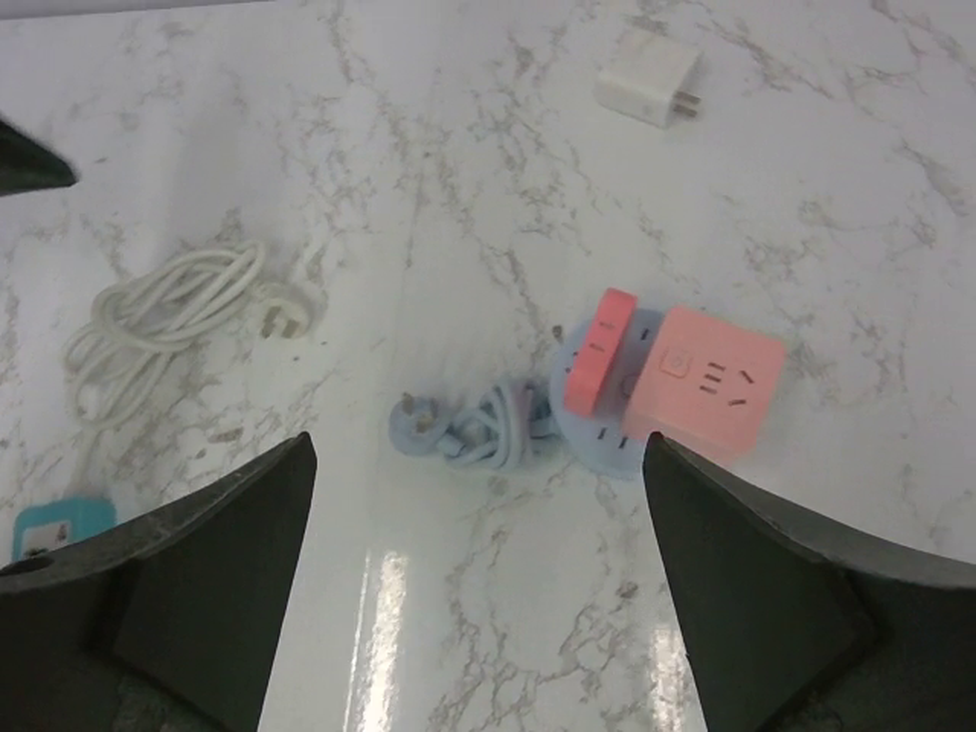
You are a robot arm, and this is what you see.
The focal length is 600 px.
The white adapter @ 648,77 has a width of 2.6 inches.
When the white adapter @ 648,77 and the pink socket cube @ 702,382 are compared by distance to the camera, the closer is the pink socket cube.
